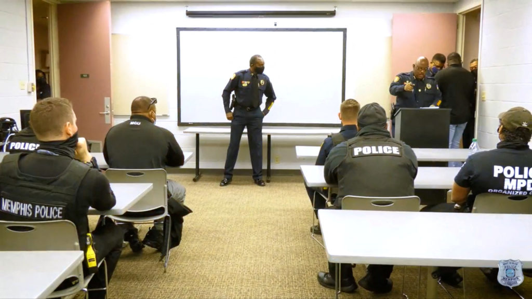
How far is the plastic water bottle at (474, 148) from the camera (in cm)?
436.1
